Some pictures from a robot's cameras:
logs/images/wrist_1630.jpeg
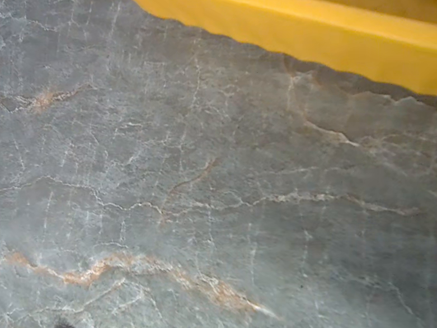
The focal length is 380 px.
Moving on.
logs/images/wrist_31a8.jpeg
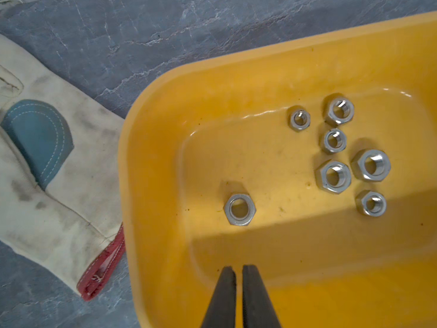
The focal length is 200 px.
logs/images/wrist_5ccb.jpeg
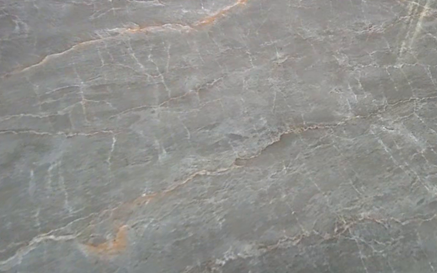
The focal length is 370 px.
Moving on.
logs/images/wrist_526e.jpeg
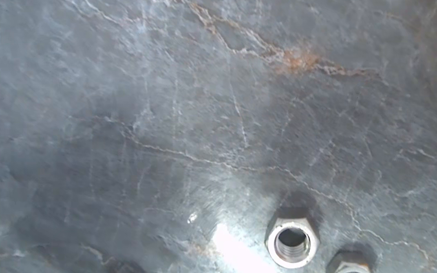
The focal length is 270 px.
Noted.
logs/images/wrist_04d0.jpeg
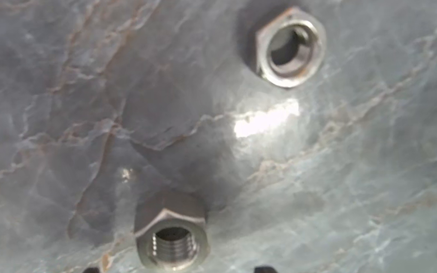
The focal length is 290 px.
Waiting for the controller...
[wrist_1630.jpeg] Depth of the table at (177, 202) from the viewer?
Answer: Close to 194 mm.
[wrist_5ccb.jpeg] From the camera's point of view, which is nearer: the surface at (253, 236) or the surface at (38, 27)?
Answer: The surface at (253, 236), I think.
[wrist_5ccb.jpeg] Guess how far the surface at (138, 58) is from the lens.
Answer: Approximately 266 mm.
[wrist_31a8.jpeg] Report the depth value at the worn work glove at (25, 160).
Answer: 192 mm.
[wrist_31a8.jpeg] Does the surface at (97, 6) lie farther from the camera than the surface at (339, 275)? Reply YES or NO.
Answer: YES.
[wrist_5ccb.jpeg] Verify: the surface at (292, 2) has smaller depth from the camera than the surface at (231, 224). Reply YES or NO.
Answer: NO.
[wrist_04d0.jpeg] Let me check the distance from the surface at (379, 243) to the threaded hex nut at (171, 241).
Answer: The distance is about 84 mm.
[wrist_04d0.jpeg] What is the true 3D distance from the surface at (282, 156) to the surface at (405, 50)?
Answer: That's roughly 47 mm.
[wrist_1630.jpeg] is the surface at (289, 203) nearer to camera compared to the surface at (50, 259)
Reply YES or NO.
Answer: YES.
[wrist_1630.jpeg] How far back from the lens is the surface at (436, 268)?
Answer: Close to 162 mm.
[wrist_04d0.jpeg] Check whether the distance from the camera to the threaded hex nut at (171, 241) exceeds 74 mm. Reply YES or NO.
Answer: YES.
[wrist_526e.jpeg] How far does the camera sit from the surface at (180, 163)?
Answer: Around 137 mm.
